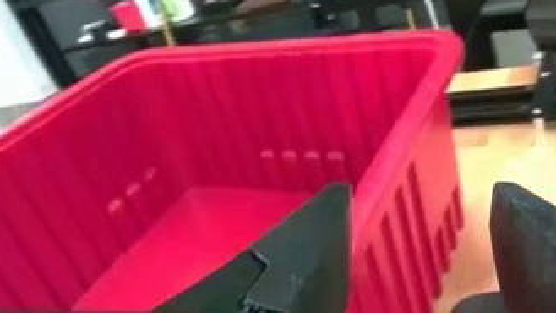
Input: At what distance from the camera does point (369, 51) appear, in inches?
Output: Roughly 22.7 in
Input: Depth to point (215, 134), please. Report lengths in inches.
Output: Roughly 30.0 in
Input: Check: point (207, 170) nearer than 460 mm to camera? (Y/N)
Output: N
